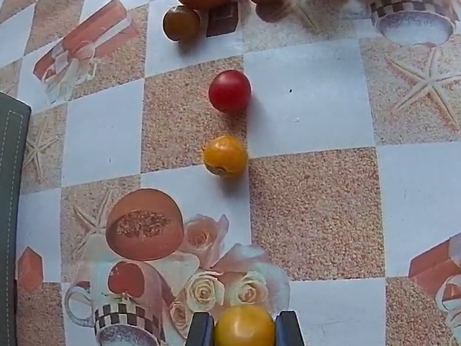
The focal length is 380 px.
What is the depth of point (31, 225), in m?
0.244
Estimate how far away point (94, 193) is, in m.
0.226
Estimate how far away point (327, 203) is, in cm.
18.2
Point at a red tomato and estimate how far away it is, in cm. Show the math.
Position in the image: (228, 94)
Edge pixels: (208, 91), (251, 91)
Size in the image = 251 − 208 = 43 px
Physical size ≈ 2.2 cm
Depth = focal length × physical size / size in the image = 380 × 2.2 / 43 = 19.4 cm
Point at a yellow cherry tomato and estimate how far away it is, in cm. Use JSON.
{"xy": [245, 330], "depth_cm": 11.4}
